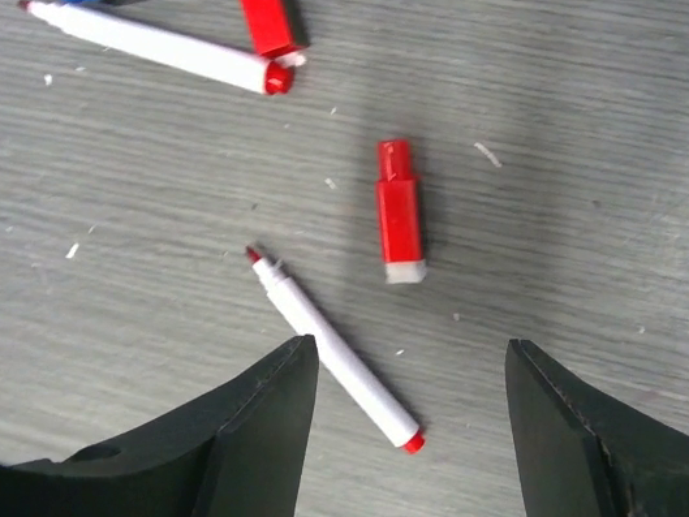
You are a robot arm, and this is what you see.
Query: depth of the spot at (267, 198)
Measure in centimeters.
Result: 18.5
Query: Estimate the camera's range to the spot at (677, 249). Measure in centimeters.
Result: 14.9
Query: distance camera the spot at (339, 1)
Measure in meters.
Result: 0.161
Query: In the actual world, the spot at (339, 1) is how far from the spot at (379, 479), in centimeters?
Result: 15.8
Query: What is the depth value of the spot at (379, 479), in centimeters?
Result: 20.2
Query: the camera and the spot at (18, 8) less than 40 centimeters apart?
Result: yes
